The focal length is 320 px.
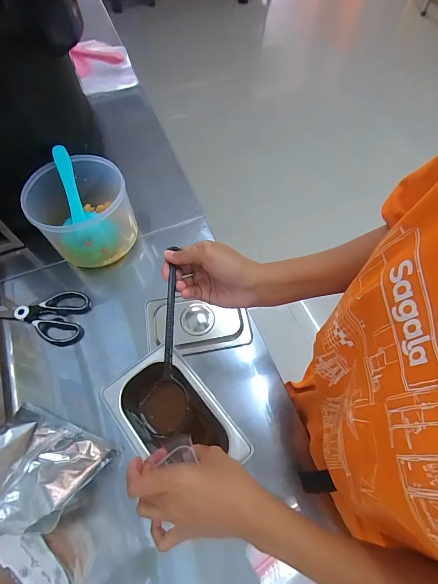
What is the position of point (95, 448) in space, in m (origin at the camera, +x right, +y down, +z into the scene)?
(-0.172, 0.219, 0.447)

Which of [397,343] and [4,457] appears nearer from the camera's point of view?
[397,343]

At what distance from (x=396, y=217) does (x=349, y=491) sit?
0.283 meters

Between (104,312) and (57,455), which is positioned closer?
(57,455)

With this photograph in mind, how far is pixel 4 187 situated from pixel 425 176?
722 millimetres

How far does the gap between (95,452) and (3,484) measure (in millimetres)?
108

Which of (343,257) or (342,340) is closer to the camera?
(342,340)

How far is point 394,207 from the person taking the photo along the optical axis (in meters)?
0.366

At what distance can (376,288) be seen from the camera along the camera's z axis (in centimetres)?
26.2

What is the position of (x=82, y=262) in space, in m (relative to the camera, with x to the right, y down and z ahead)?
(-0.257, -0.056, 0.602)

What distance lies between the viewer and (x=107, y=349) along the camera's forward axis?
2.592 ft

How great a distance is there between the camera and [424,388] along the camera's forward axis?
21.5 centimetres

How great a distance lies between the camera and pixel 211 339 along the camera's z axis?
53.5cm

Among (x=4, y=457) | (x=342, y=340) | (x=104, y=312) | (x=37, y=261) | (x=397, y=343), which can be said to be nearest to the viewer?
(x=397, y=343)

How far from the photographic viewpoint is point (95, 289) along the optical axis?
745 millimetres

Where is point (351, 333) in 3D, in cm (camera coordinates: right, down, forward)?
(11.9, 3.8, 28.9)

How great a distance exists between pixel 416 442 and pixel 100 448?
1.319 ft

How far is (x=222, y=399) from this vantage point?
2.131ft

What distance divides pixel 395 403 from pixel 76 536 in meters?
0.457

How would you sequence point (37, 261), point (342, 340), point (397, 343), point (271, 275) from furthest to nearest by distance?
1. point (37, 261)
2. point (271, 275)
3. point (342, 340)
4. point (397, 343)

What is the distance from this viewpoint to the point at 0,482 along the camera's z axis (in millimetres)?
371

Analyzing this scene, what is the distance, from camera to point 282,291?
1.135 ft

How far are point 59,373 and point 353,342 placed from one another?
680mm
